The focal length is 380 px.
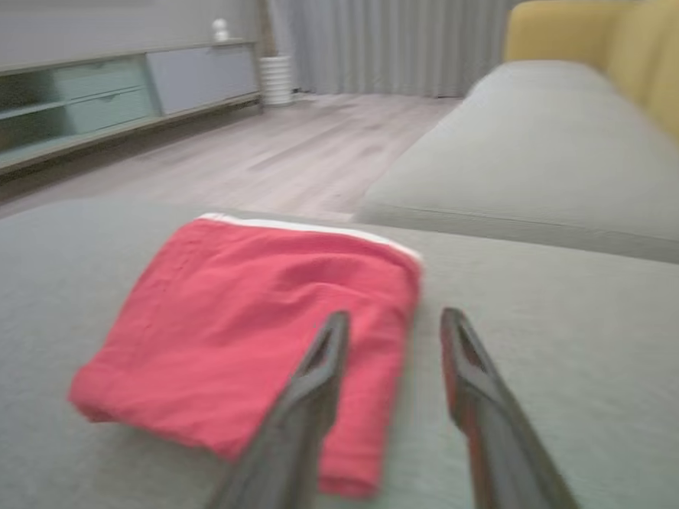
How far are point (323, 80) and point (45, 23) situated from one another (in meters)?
2.312

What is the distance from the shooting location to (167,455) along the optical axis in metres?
0.186

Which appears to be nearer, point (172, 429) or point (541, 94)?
point (172, 429)

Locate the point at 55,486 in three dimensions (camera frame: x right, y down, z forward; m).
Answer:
(-0.136, 0.111, 0.183)

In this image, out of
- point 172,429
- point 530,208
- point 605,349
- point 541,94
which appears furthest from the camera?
point 541,94

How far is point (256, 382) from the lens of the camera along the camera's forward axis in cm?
17.6

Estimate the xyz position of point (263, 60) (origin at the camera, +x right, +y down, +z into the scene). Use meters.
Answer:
(-0.575, -1.494, 3.149)

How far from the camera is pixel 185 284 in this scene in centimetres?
23.5

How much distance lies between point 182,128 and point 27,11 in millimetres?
1007

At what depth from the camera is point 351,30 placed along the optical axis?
3578 mm

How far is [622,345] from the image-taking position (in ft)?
0.690

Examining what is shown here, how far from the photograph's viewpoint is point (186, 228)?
26.8 cm

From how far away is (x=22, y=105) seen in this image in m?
1.847

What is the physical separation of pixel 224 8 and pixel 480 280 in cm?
340.0

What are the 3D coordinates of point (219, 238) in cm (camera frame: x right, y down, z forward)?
(-7.8, -1.0, 26.4)

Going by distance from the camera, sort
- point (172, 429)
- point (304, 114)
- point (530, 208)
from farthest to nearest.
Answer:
point (304, 114), point (530, 208), point (172, 429)

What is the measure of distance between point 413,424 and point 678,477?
0.405 feet

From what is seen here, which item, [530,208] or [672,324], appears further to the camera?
[530,208]

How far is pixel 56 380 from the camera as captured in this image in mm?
243

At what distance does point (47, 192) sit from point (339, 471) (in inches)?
85.84

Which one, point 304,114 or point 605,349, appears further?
point 304,114

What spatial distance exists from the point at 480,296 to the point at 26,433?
28.7cm

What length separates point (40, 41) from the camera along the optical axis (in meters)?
2.061
